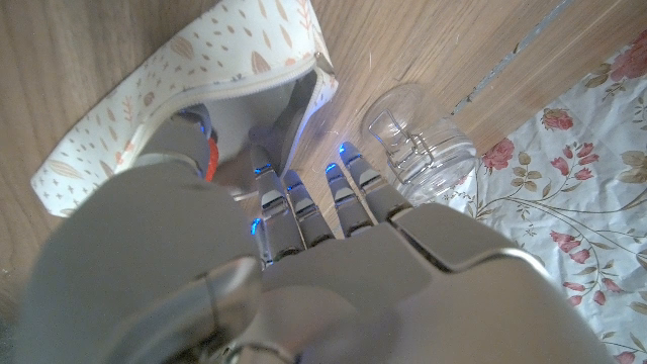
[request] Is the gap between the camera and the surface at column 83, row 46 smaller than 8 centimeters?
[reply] no
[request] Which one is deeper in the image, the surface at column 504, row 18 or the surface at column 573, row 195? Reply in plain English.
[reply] In this photo, of the surface at column 573, row 195 and the surface at column 504, row 18, the more distant one is the surface at column 573, row 195.
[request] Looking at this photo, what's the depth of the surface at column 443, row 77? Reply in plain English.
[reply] The camera is separated from the surface at column 443, row 77 by 23.3 centimeters.
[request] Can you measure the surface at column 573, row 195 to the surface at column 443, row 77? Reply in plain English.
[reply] The segment joining the surface at column 573, row 195 and the surface at column 443, row 77 has a length of 35.2 centimeters.
